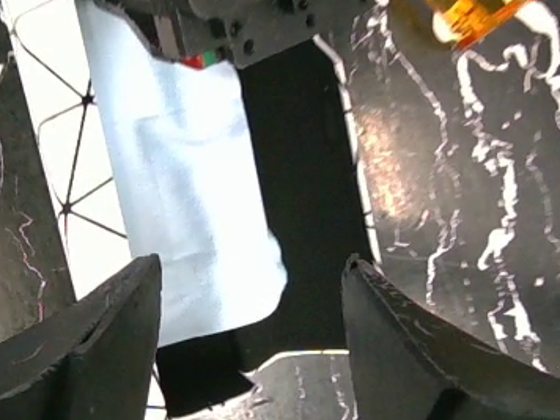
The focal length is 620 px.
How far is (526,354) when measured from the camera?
0.287 meters

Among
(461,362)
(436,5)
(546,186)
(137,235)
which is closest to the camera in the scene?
(461,362)

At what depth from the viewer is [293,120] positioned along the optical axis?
0.743 feet

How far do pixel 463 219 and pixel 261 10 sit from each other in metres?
0.171

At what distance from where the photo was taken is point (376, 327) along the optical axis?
11.5 cm

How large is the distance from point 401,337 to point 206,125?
146mm

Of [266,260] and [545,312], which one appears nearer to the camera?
[266,260]

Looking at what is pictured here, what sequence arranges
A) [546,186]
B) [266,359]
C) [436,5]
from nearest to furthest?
[266,359], [436,5], [546,186]

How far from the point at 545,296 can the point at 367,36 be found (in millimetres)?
146

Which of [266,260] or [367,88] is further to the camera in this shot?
[367,88]

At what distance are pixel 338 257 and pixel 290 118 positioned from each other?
55 mm

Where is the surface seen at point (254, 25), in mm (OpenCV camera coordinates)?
(-6, -41, 135)

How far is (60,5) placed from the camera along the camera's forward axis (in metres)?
0.191

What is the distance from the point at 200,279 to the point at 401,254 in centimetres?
9.1

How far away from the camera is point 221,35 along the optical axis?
129 mm

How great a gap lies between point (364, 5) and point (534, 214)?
0.169 metres

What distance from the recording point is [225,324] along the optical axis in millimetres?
229

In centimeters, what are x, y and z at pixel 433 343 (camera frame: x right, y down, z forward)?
(2.3, 2.0, 9.5)

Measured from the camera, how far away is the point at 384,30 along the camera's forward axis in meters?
0.261

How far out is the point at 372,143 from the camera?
0.853 ft

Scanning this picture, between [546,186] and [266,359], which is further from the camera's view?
[546,186]

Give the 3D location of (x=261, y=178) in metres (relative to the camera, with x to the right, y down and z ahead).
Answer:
(-0.007, -0.012, 0.234)

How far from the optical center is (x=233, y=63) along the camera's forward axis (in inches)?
5.42
